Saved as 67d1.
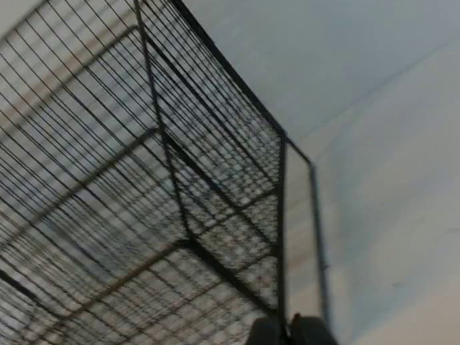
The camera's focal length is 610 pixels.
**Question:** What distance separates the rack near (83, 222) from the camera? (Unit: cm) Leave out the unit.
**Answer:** 69.2

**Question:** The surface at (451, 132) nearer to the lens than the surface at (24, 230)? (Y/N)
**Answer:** Y

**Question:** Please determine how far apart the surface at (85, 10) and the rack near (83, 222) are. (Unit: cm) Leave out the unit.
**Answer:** 24.2

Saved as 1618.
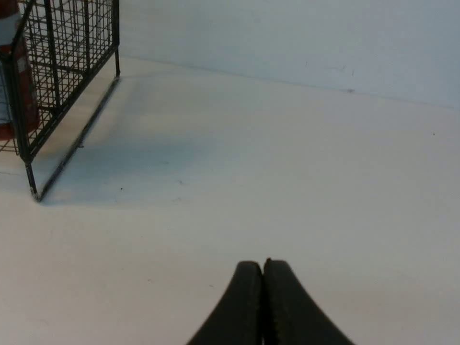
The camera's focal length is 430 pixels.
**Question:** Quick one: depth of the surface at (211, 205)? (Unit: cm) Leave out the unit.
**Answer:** 36.4

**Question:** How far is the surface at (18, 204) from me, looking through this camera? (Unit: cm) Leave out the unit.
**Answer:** 34.2

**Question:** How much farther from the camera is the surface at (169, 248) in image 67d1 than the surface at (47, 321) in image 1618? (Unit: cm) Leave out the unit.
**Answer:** 6.0

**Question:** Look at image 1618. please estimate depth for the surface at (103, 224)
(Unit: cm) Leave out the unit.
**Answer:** 33.3

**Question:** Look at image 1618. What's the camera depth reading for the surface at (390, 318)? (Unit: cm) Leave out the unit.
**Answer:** 28.9

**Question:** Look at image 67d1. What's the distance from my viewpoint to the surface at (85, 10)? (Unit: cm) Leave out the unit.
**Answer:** 56.3

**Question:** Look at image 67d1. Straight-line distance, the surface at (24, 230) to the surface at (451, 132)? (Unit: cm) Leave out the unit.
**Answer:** 48.2

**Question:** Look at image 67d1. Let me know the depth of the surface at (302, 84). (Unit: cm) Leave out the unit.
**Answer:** 58.7

